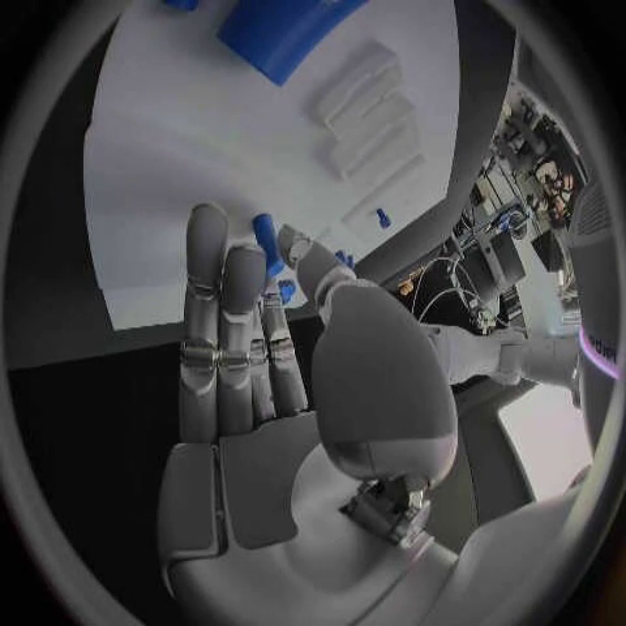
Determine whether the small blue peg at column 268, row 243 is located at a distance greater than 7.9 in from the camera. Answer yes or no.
No

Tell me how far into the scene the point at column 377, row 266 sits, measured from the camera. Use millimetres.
465

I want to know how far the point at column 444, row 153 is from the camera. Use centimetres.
13.9

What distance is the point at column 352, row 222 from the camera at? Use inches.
8.1

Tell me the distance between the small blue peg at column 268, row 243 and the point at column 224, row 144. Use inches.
2.4

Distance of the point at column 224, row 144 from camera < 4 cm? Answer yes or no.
No

